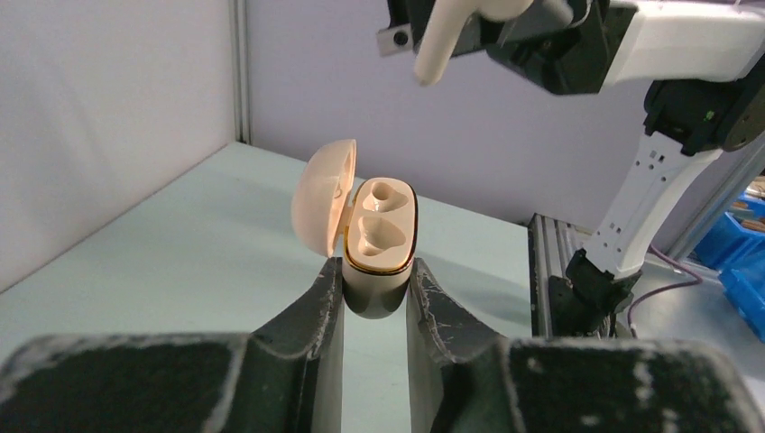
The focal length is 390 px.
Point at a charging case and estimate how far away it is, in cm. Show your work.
Location: (373, 221)
Endpoints: (313, 156), (406, 283)
Apparent size = sqrt((406 - 313)^2 + (283 - 156)^2) = 157 px
Real size: about 4.8 cm
Depth = focal length * real size / apparent size = 390 * 4.8 / 157 = 11.9 cm
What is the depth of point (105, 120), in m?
0.58
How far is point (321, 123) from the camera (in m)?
0.91
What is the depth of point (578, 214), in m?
0.86
